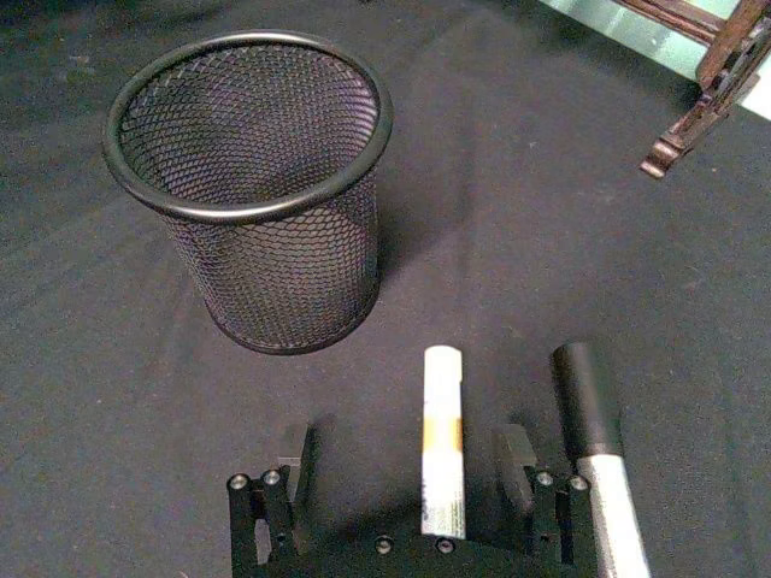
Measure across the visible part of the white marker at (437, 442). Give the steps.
Actual size ≈ 1.5 cm
Endpoints: (422, 442), (461, 442)
Size in the image = 461 − 422 = 39 px
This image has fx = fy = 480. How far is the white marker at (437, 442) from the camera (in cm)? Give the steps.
Depth = focal length × actual size ÷ size in the image = 480 × 1.5 ÷ 39 = 18.5 cm
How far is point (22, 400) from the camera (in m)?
0.191
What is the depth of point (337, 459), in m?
0.183
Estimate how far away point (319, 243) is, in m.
0.153
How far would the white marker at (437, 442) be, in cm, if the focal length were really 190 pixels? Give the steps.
Depth = focal length × actual size ÷ size in the image = 190 × 1.5 ÷ 39 = 7.3 cm
